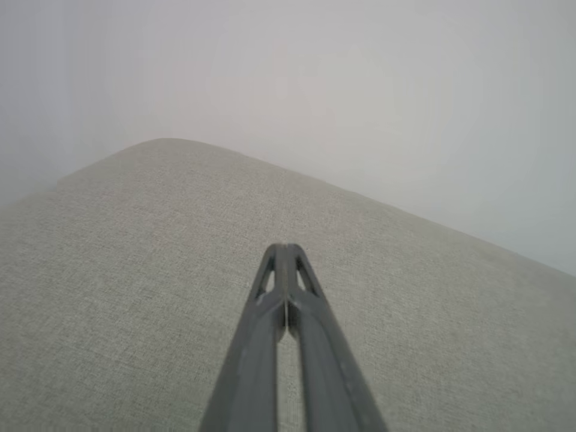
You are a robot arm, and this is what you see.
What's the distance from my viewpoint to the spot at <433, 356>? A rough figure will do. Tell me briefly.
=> Estimated at 25 cm.
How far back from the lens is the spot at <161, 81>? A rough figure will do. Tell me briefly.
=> 63 cm or so.
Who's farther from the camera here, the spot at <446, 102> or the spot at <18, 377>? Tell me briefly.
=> I'd go with the spot at <446, 102>.
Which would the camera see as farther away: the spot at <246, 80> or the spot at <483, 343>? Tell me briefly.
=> The farther one is the spot at <246, 80>.
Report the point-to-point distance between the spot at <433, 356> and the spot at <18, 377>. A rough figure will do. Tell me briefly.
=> Looks like 29 cm.
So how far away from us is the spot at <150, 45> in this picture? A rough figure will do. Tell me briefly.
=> Roughly 59 cm from the viewpoint.
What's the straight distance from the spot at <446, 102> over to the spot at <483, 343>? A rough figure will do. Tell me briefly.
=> Close to 47 cm.
